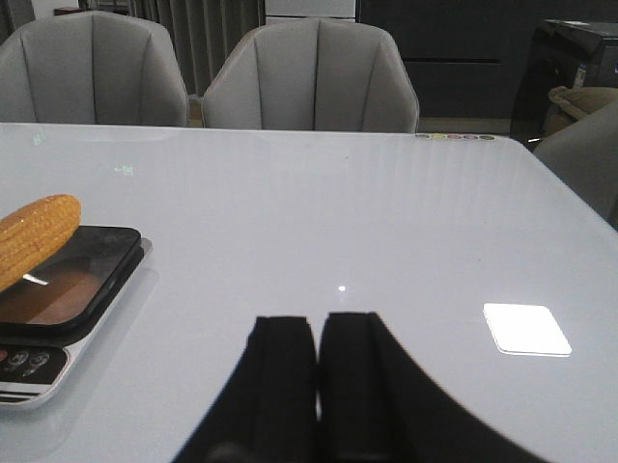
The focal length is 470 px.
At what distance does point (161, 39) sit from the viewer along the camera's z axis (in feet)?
3.61

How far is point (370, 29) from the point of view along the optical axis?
108.8cm

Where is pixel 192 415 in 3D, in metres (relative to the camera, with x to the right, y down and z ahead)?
(-0.074, 0.128, 0.314)

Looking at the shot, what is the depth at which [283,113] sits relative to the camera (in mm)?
1132

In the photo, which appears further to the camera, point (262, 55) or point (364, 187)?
point (262, 55)

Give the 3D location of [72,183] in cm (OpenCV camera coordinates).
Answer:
(-31.3, -4.9, 64.3)

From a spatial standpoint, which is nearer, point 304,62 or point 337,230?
point 337,230

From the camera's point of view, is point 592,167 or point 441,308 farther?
point 592,167

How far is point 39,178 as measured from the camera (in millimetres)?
658

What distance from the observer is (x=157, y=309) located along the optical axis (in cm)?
40.7

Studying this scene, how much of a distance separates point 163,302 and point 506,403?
280mm

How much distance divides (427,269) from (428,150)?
13.79 inches

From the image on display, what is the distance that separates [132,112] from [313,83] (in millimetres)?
431

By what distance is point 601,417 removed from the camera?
0.32 m

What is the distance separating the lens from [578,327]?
0.40 meters

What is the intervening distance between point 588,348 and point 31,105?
3.879ft

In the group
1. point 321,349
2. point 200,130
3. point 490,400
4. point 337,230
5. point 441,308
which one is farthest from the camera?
point 200,130

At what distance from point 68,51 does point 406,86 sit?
78.2 centimetres

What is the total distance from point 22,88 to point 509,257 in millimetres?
1093

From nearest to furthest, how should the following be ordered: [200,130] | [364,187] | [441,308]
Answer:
[441,308]
[364,187]
[200,130]

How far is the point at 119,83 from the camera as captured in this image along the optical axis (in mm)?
1123

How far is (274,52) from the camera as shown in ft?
3.63

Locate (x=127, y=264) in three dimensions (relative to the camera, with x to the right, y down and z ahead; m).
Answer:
(-0.154, 0.038, 0.412)
